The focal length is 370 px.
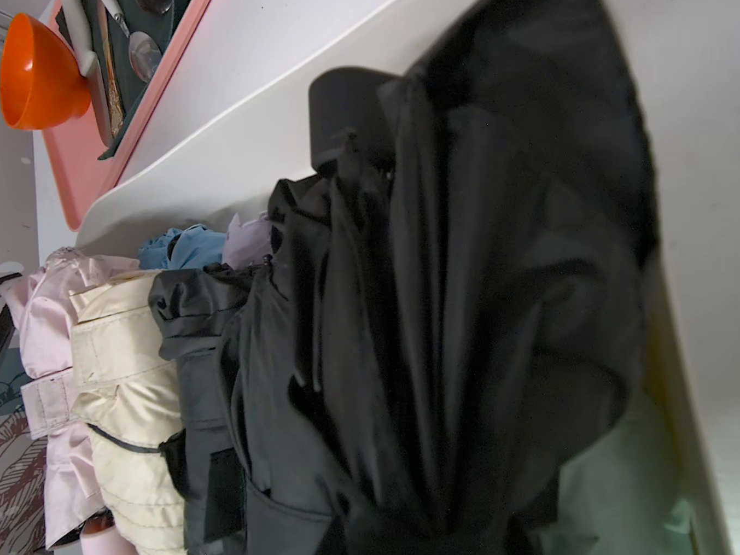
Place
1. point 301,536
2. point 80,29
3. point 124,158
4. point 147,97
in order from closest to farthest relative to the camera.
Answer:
point 301,536
point 147,97
point 124,158
point 80,29

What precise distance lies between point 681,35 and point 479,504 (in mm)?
191

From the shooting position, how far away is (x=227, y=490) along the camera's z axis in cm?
15.2

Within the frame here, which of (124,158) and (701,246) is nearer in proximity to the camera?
(701,246)

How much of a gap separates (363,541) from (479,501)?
0.073ft

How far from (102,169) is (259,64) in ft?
0.901

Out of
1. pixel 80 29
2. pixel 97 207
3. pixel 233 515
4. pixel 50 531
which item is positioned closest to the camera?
pixel 233 515

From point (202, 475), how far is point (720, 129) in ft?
0.831

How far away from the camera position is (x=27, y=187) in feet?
2.155

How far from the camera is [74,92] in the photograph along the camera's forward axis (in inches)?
18.30

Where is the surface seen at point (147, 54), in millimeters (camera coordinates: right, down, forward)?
(-209, -198, 388)

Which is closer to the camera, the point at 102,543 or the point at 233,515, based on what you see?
the point at 233,515

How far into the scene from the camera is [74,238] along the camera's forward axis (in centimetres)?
51.6

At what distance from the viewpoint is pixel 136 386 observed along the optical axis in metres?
0.191

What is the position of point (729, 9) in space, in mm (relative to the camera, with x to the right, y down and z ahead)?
(144, -101, 130)

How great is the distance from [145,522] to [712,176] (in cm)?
29.7

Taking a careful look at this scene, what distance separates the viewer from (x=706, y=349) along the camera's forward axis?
0.434ft

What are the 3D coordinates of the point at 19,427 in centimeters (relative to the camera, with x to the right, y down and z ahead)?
(-49.6, 20.2, 60.1)

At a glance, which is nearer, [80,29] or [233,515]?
[233,515]

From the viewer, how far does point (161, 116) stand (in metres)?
0.393

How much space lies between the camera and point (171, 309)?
17.4 cm

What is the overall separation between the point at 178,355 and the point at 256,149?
0.377 ft

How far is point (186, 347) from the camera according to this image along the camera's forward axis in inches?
6.71
